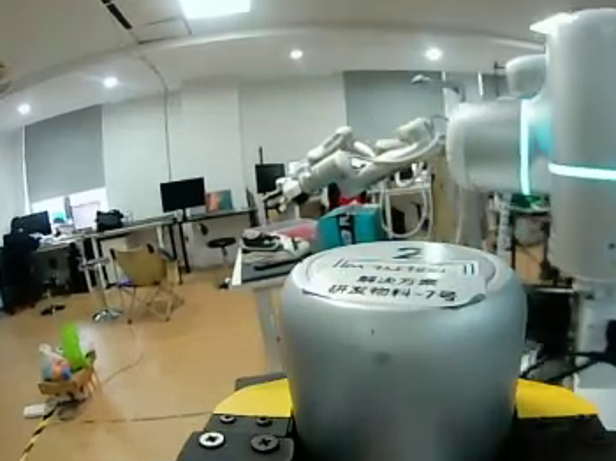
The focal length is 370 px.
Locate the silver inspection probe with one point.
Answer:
[400,315]

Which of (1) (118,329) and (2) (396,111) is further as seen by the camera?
(2) (396,111)

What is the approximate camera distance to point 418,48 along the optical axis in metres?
4.05

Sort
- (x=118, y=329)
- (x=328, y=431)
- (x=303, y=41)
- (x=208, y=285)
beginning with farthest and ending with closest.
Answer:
(x=208, y=285) → (x=303, y=41) → (x=118, y=329) → (x=328, y=431)

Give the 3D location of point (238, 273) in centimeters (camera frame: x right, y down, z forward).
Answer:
(-29.1, 17.4, 151.6)

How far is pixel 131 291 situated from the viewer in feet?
13.07

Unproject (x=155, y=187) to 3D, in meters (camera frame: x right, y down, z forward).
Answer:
(-2.137, -0.561, 4.835)

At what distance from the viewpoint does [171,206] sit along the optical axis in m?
4.44

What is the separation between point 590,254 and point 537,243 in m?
4.30

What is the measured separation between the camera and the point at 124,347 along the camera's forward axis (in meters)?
2.70

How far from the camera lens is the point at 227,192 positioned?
4.91 m

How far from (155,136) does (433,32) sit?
3790mm

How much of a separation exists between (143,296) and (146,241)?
3.348 feet

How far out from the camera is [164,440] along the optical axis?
5.105 ft

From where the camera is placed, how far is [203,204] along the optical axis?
183.98 inches

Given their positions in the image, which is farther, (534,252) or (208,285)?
(208,285)

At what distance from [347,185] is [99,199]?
4474mm

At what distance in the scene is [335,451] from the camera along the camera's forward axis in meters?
0.07
